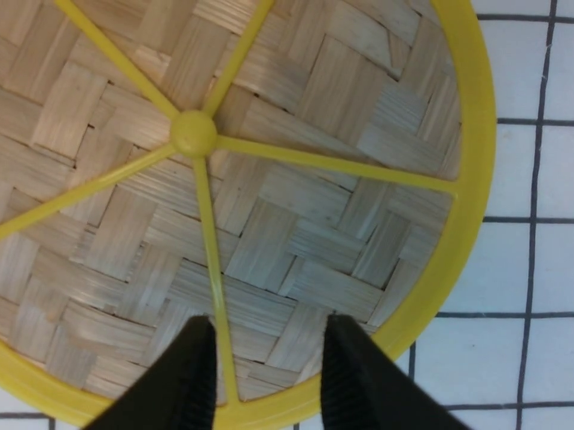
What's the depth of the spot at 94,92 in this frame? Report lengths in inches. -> Its depth is about 6.6in.
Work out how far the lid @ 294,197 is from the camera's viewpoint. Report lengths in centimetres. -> 18.1cm from the camera.
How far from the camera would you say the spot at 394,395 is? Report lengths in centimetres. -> The depth is 8.4cm.
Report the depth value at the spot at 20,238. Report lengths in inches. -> I'd estimate 6.8in.
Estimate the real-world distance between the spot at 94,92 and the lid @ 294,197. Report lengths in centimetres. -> Estimated: 7.2cm.
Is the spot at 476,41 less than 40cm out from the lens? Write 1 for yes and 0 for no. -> 1
